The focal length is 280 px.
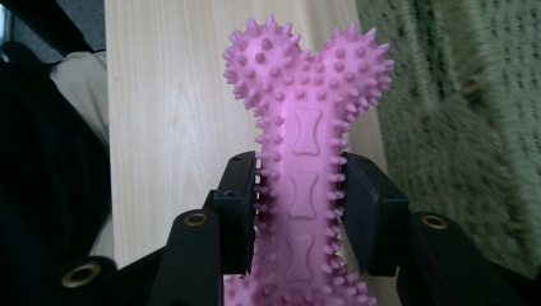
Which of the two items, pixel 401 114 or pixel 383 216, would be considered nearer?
pixel 383 216

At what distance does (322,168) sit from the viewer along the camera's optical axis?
3.06 inches

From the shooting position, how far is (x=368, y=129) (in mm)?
226

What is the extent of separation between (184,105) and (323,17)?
0.485 feet

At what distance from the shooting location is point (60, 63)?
0.360 metres

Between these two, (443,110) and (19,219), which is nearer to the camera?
(443,110)

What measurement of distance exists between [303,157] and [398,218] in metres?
0.029

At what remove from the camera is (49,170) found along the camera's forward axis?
30.3 centimetres

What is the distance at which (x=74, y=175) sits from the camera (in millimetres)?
315

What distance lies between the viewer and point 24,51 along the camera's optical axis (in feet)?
3.509

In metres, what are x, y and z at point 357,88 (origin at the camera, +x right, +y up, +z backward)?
(0.026, 0.019, -0.081)

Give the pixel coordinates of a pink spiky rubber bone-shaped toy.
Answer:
[300, 166]

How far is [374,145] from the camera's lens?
222mm

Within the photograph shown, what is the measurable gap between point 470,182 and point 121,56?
0.948 feet

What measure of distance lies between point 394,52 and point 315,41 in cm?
7.9

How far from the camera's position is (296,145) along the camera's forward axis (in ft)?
0.256

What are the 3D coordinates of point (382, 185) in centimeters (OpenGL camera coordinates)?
(2.9, -0.9, -7.3)
